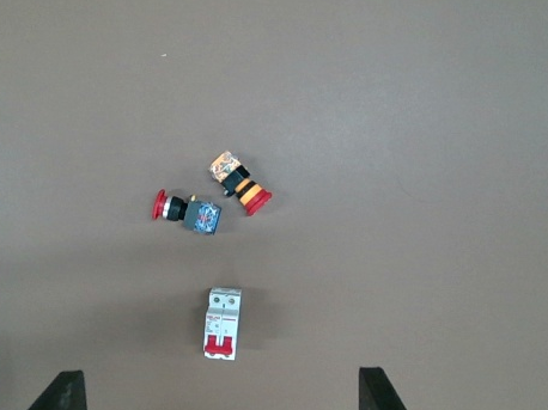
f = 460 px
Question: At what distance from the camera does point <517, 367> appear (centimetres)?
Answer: Point <517, 367> sits about 58.8 centimetres away.

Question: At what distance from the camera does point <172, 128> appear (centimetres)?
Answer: Point <172, 128> sits about 56.1 centimetres away.

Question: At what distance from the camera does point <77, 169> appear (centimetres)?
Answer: Point <77, 169> sits about 56.1 centimetres away.

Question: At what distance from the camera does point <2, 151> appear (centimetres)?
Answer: Point <2, 151> sits about 55.7 centimetres away.

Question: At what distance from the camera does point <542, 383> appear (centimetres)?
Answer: Point <542, 383> sits about 59.0 centimetres away.

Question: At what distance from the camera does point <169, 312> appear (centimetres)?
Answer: Point <169, 312> sits about 57.4 centimetres away.

